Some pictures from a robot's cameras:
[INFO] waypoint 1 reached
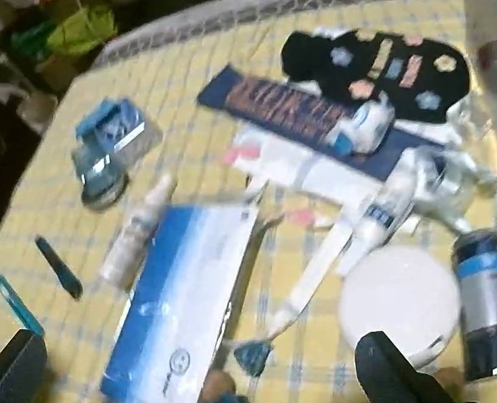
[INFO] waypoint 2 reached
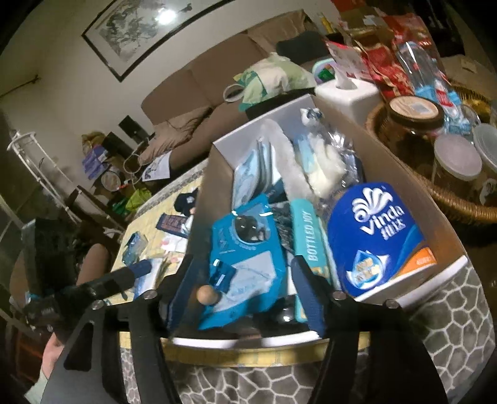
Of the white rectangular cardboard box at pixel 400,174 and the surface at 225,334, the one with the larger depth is the surface at 225,334.
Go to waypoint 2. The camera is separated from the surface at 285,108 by 14 in.
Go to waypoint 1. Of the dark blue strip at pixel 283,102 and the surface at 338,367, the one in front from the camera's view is the surface at 338,367.
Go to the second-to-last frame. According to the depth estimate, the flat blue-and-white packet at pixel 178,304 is 10 in from the camera.
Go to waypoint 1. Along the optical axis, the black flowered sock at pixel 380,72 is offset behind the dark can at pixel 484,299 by 5 in.
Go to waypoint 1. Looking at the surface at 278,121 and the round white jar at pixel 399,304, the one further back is the surface at 278,121.
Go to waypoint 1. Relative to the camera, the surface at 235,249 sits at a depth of 10 in.
